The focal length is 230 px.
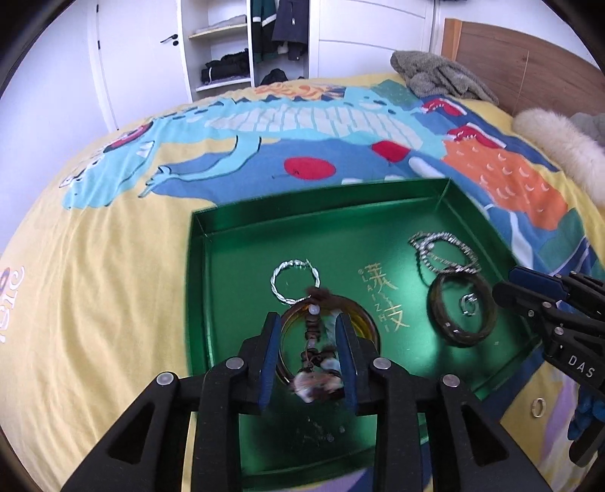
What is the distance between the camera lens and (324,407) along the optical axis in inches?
5.18

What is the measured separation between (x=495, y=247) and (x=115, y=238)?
449 mm

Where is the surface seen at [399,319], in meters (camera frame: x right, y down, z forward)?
(0.073, 0.049, 0.171)

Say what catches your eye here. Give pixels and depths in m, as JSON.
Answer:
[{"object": "green tray", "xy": [242, 242], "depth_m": 0.213}]

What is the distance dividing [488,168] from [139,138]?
0.804 metres

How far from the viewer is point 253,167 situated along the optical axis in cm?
29.0

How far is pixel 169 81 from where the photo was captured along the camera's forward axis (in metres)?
1.202

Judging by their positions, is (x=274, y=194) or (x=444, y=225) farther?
(x=444, y=225)

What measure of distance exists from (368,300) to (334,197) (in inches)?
4.25

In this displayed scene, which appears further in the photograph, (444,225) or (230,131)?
(230,131)

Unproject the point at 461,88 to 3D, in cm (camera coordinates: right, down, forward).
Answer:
(43.1, -47.6, 41.5)

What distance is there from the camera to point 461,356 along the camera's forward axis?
0.490ft

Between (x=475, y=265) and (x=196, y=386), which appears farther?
(x=475, y=265)

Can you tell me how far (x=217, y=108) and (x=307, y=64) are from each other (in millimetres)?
896

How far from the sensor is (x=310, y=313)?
163 millimetres

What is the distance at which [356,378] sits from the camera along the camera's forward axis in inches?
2.84

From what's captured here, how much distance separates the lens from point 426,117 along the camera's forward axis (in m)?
0.452

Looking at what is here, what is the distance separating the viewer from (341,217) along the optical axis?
0.769 ft
